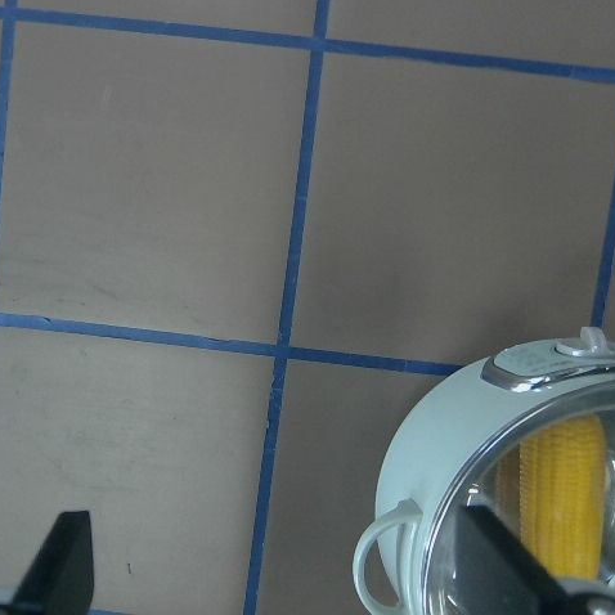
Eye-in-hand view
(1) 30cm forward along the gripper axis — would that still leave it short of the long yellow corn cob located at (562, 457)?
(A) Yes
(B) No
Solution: B
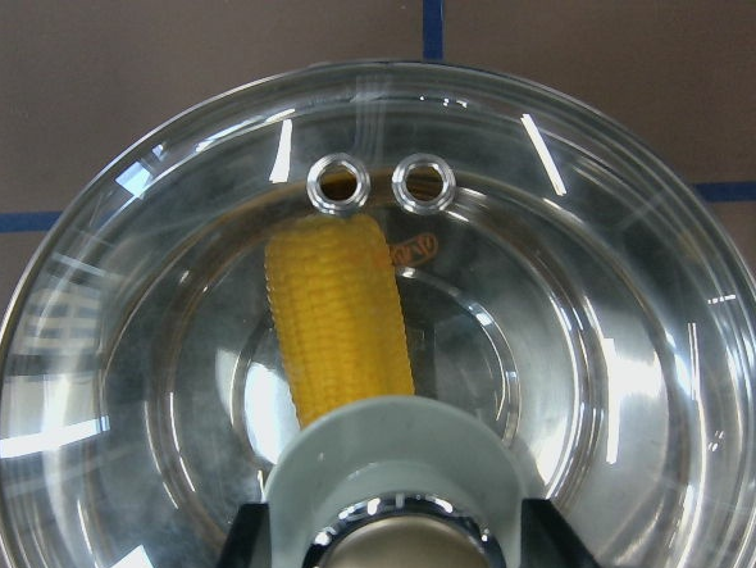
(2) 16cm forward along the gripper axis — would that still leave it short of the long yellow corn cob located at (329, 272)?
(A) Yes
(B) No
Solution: B
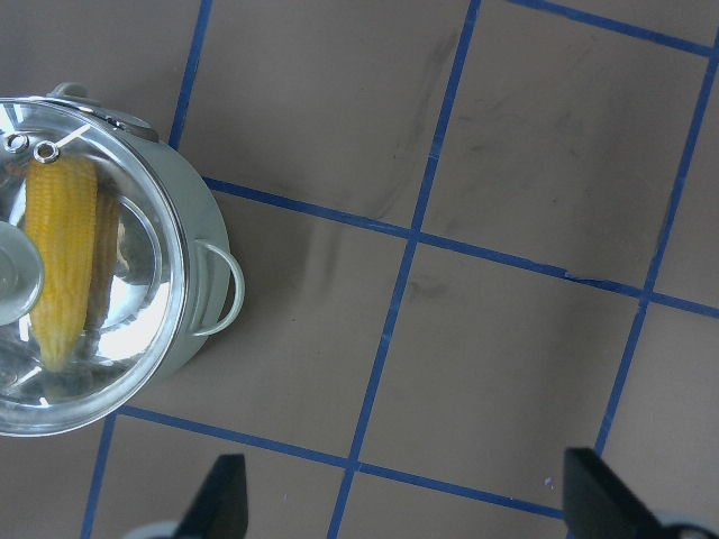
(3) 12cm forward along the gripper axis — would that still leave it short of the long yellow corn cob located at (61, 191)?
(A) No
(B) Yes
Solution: B
